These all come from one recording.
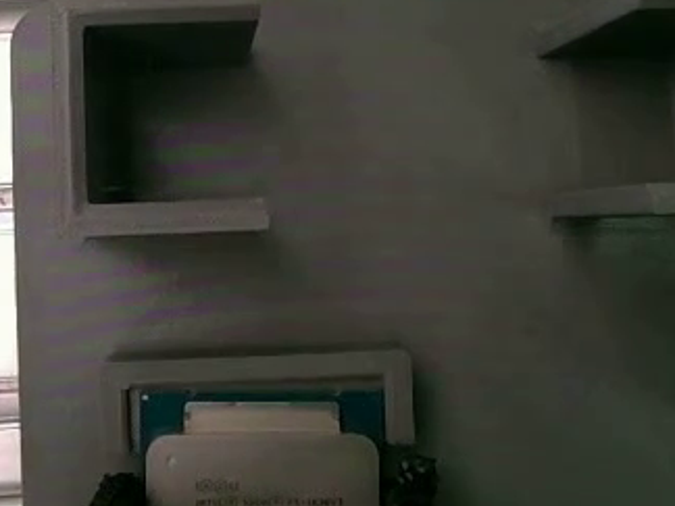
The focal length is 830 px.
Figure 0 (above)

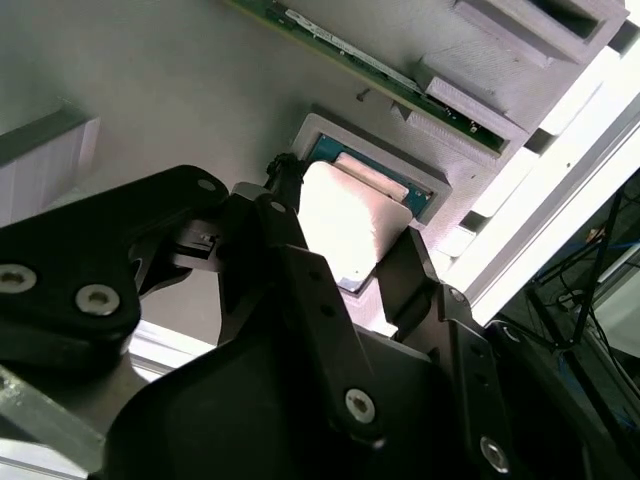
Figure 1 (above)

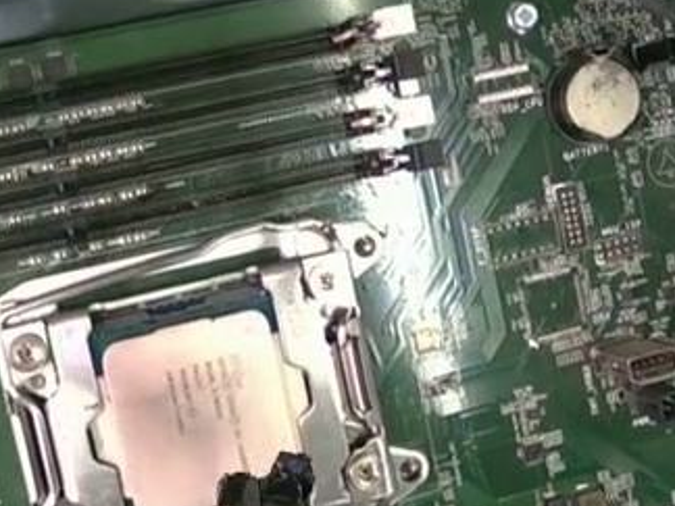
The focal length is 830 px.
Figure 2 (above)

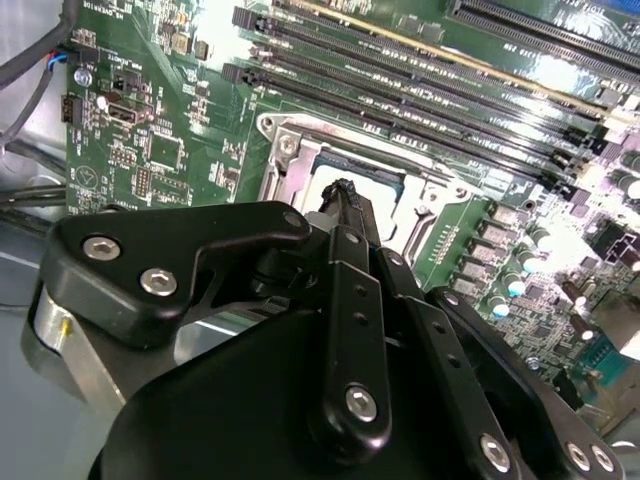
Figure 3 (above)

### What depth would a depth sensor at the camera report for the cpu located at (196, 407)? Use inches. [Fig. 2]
7.4

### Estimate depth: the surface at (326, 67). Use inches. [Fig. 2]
7.7

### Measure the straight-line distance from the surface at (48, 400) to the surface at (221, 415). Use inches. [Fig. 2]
1.5

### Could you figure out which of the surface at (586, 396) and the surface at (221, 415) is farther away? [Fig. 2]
surface at (586, 396)

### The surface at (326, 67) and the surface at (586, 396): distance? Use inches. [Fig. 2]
4.3

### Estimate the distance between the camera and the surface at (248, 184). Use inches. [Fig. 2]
7.6

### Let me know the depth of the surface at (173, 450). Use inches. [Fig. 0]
5.9

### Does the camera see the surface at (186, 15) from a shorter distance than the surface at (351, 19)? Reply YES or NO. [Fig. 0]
YES

